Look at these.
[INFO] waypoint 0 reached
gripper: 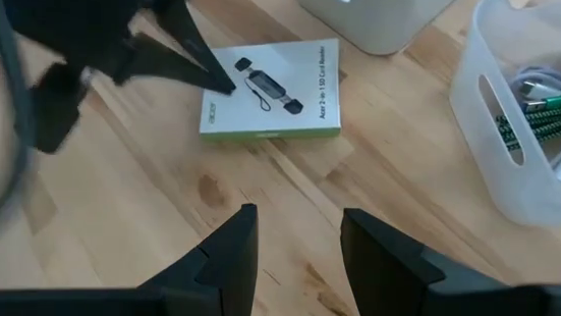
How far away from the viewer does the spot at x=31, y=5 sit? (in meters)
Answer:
0.142 m
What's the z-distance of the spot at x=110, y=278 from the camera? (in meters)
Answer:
0.266 m
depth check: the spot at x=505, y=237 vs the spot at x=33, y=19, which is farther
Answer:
the spot at x=505, y=237
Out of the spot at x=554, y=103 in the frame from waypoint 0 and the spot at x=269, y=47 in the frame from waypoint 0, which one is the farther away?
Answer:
the spot at x=269, y=47 in the frame from waypoint 0
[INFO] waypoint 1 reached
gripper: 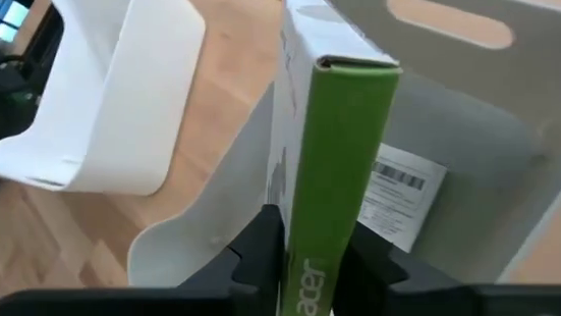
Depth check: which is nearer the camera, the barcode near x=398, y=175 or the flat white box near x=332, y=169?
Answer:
the flat white box
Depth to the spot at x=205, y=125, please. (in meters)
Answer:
0.279 m
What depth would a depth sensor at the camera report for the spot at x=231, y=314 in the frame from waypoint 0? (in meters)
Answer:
0.066 m
